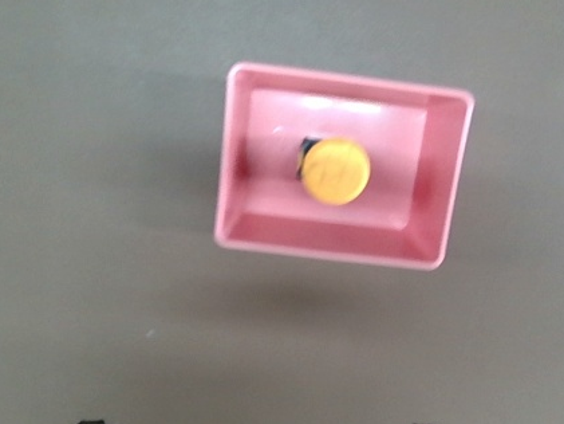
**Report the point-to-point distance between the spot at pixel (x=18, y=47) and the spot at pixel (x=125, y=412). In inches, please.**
11.3 inches.

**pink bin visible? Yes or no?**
Yes.

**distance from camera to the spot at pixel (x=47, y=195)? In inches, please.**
15.3 inches.

